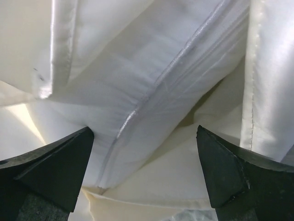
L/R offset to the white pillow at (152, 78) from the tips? right: 0.6 cm
